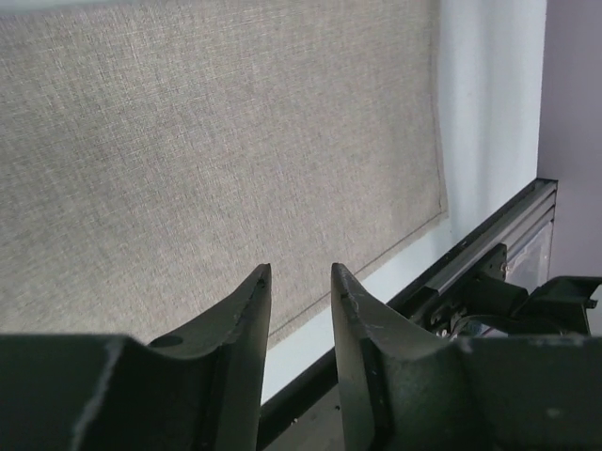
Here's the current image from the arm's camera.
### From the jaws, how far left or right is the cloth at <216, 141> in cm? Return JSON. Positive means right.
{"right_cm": -5.1}

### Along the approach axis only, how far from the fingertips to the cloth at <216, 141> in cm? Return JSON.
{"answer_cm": 10.2}

